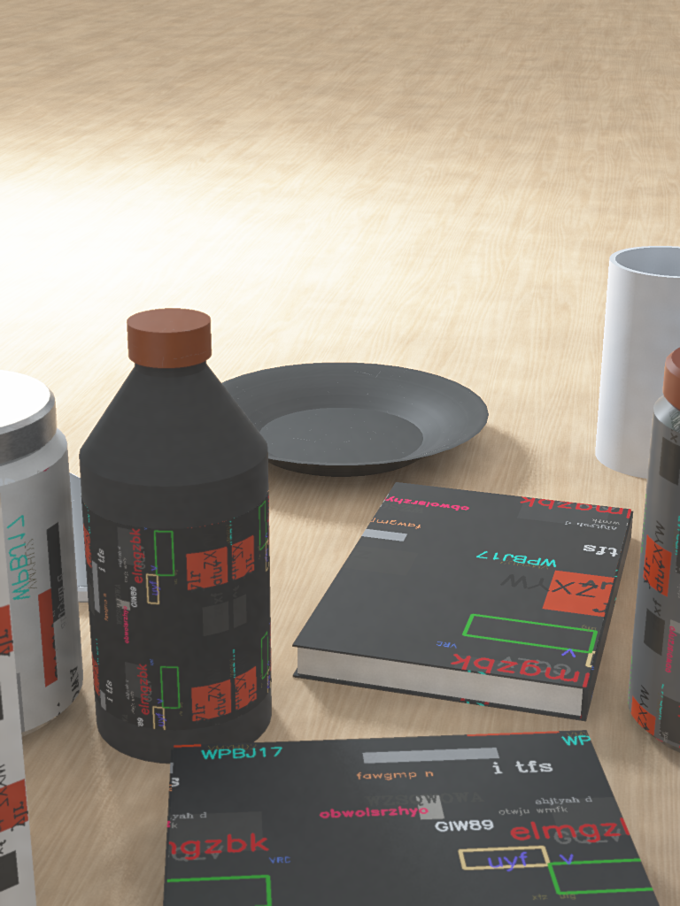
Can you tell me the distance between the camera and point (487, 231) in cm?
134.5

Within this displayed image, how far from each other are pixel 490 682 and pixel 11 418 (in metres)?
0.215

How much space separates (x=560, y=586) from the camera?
2.186ft

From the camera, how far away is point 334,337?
105.2 centimetres

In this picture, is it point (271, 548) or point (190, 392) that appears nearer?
point (190, 392)

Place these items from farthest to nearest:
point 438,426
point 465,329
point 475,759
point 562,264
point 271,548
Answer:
point 562,264 > point 465,329 > point 438,426 > point 271,548 > point 475,759

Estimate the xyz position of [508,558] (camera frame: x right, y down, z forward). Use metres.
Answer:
(0.078, 0.049, 0.692)

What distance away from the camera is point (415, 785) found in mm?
500

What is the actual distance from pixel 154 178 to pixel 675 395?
3.610ft

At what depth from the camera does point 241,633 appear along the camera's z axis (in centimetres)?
55.4

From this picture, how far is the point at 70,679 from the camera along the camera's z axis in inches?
23.14

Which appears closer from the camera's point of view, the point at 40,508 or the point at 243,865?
the point at 243,865

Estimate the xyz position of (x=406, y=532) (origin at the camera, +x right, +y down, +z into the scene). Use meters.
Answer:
(0.032, 0.038, 0.718)

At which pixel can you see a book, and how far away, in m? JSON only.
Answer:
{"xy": [473, 601], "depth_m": 0.653}

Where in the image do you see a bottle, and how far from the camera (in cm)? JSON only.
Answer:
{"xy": [176, 550], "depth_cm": 53.0}

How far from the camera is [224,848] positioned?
469 millimetres

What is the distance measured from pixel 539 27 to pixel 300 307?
191.6cm

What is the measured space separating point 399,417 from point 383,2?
2606mm

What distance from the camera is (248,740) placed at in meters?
0.574
